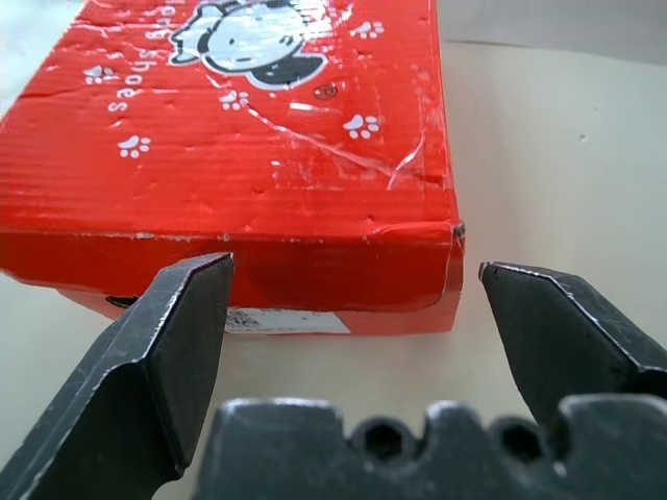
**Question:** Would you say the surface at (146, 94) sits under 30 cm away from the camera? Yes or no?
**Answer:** Yes.

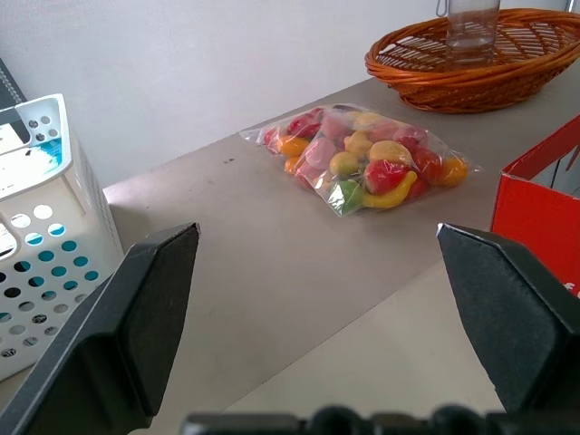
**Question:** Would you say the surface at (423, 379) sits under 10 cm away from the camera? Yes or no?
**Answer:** No.

